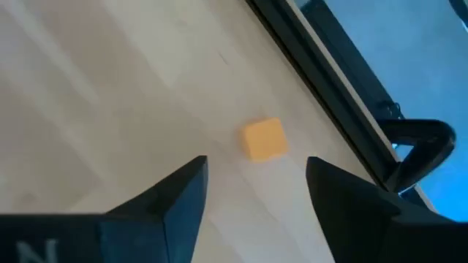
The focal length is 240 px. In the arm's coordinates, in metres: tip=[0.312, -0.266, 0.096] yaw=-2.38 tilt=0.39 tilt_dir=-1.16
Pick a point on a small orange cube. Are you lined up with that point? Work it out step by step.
Small orange cube: pixel (263, 139)
Where the gripper would land: (229, 152)
Offset right in the image ≈ 0.024 m
Offset up in the image ≈ 0.013 m
Image right, in the arm's axes = (cos(yaw), sin(yaw)) = (cos(-2.38), sin(-2.38)) = (-0.724, -0.690)
Image up, in the arm's axes = (-sin(yaw), cos(yaw)) = (0.690, -0.724)
Move = offset right * image right + offset up * image up = 0.024 * (-0.724, -0.690) + 0.013 * (0.690, -0.724) = (-0.008, -0.026) m
New position = tip + move = (0.312, -0.266) + (-0.008, -0.026) = (0.304, -0.292) m
Length of the move = sqrt((-0.008)^2 + (-0.026)^2) = 0.027 m
Lined up (within 0.02 m)? 0.027 >= 0.02, so no
